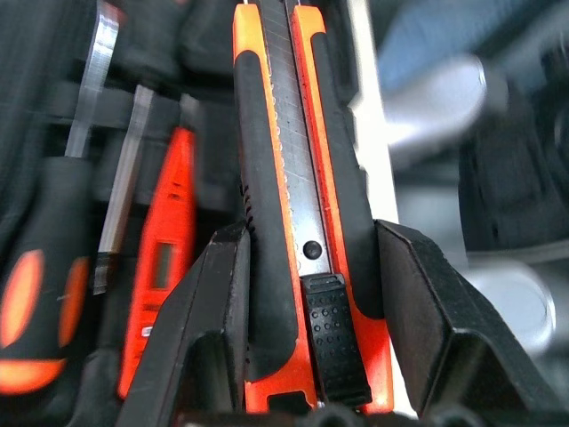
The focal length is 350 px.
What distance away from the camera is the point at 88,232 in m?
0.133

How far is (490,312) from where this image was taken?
0.063m

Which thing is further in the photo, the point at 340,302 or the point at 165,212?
the point at 165,212

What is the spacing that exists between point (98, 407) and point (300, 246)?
90 millimetres

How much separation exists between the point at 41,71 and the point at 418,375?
0.568 feet

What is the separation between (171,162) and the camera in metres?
0.141

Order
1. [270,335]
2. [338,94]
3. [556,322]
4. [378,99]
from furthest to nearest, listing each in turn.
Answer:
[556,322] → [378,99] → [338,94] → [270,335]

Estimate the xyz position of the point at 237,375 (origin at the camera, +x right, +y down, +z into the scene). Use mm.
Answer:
(-9, 32, 69)

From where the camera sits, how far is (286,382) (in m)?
0.085

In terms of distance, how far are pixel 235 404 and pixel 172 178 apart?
3.62 inches

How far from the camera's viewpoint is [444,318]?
0.062 m

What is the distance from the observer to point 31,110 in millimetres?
137

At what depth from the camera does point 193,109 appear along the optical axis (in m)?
0.148

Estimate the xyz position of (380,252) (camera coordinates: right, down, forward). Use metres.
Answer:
(0.027, 0.011, 0.098)

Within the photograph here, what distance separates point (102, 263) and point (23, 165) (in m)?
0.048

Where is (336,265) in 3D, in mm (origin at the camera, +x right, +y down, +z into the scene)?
(15, 15, 100)

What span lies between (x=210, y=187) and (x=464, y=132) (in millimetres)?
347

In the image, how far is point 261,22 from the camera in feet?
0.445

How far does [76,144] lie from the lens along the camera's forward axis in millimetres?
142

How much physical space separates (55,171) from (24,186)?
1.4 cm

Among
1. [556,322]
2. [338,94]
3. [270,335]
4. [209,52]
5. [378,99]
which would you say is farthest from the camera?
[556,322]

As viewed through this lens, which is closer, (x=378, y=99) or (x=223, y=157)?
(x=223, y=157)
